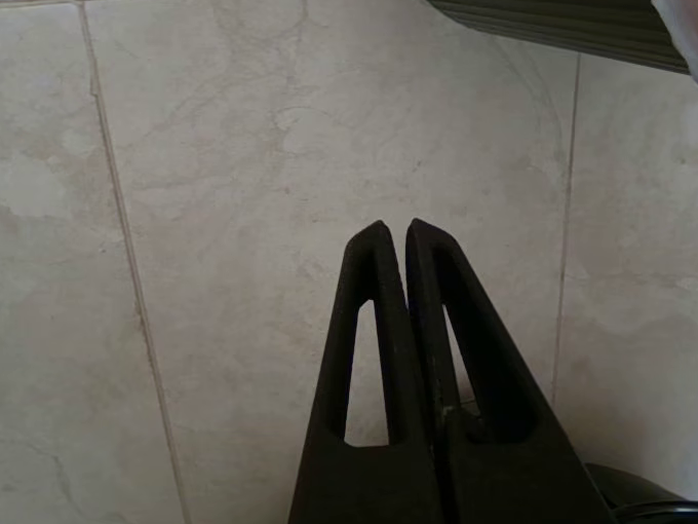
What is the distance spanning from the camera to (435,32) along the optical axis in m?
0.403

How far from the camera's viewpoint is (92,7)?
0.332m

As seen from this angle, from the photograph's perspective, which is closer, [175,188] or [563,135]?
[175,188]

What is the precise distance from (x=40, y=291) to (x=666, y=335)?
49.1 centimetres

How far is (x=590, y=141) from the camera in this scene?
474mm

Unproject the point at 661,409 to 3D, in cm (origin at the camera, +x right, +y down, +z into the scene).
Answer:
(28.3, 13.4, 60.9)

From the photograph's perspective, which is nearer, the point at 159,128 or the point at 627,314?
the point at 159,128

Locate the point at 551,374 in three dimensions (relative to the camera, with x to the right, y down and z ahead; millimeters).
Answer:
(162, 91, 542)

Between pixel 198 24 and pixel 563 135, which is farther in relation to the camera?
pixel 563 135

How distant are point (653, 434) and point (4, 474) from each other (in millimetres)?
536

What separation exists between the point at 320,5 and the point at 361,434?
0.977ft

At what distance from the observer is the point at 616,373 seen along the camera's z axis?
0.569 m

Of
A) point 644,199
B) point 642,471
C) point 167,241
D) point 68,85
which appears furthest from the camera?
point 642,471

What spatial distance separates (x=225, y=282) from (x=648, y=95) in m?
0.324

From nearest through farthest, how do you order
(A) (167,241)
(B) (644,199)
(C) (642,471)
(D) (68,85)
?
(D) (68,85) < (A) (167,241) < (B) (644,199) < (C) (642,471)

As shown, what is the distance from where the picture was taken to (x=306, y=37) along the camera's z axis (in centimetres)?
37.6

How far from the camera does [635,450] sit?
2.025 feet

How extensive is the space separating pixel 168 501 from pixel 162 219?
19.9 cm

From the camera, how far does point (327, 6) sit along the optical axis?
0.374m

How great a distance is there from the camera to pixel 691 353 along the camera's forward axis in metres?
0.597

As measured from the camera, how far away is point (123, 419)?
0.416 metres

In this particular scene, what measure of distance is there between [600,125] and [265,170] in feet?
0.796

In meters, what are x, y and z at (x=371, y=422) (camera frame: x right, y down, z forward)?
(0.015, 0.117, 0.490)
